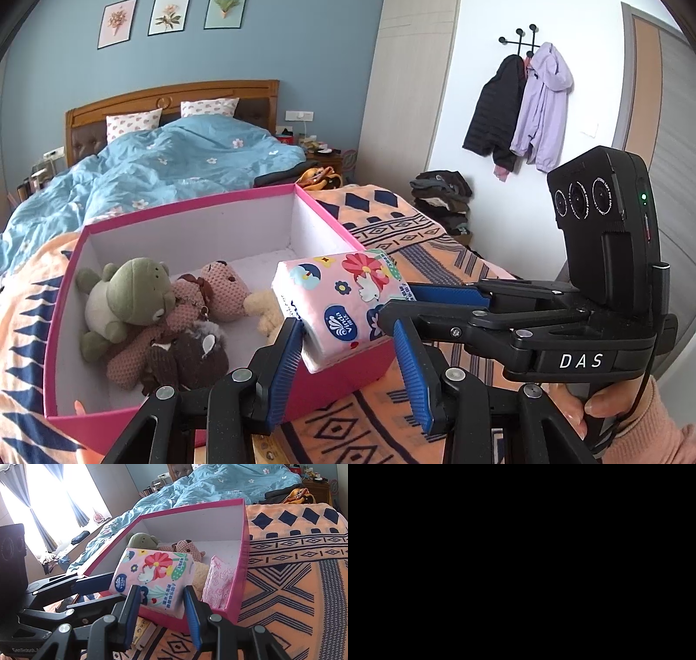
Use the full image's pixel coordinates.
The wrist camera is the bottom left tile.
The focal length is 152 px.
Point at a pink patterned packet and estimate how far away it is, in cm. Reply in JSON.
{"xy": [218, 584], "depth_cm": 19.8}
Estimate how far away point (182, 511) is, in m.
0.352
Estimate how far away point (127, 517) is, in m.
1.342
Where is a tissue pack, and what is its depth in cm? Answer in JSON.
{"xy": [152, 575], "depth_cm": 13.0}
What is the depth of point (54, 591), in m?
0.135
